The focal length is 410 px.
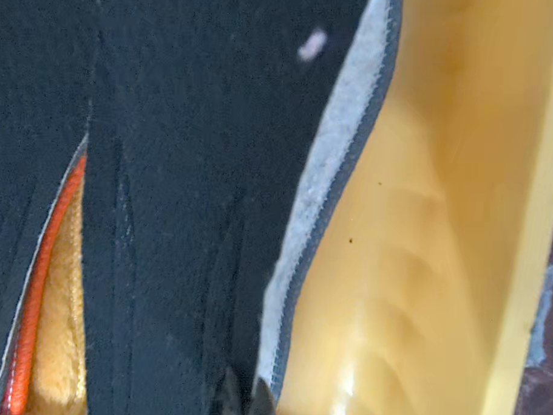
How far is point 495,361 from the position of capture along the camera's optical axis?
11.8 cm

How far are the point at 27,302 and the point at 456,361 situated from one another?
0.158 meters

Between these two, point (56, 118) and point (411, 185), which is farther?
point (411, 185)

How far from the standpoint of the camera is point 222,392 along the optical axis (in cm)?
9.1

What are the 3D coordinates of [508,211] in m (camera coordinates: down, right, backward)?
(0.000, 0.062, -0.118)

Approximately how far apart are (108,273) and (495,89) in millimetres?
125

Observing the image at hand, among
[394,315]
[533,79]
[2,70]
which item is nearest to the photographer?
[533,79]

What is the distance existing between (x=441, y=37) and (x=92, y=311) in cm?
15.5

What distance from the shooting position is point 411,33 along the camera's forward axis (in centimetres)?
17.1

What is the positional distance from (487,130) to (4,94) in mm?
169

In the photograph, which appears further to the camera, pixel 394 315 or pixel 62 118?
pixel 394 315

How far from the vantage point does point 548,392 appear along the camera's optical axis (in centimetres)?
19.8

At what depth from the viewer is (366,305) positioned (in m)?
0.187

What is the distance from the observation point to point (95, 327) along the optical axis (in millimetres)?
120

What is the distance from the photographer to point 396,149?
178mm

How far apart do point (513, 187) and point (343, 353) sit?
0.346 feet

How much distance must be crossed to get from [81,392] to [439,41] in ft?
0.694

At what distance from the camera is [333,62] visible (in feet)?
0.217

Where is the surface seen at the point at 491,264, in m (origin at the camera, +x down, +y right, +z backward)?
(0.014, 0.059, -0.123)

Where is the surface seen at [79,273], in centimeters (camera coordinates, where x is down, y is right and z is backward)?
(2.7, -9.0, -18.2)

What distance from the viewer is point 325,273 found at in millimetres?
189

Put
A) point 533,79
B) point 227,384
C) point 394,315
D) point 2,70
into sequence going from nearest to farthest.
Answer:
point 227,384 → point 533,79 → point 2,70 → point 394,315

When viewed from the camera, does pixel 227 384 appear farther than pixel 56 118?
No
